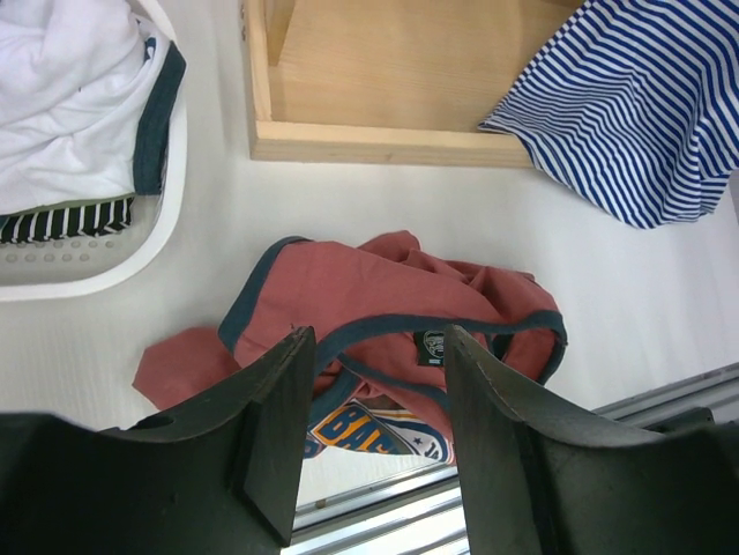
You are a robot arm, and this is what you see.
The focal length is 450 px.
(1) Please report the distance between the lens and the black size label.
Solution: Its depth is about 37 cm.
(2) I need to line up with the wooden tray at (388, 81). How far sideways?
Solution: Should be 1 cm right.
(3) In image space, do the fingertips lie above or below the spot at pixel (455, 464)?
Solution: In the photo, the fingertips are above the spot at pixel (455, 464).
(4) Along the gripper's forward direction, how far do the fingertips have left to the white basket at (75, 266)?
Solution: I'd say 15 cm.
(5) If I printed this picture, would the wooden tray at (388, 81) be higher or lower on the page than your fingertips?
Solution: In the picture, the wooden tray at (388, 81) appears higher than the fingertips.
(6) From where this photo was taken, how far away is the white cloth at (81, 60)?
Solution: Roughly 25 cm.
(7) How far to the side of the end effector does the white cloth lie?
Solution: 17 cm left, approximately.
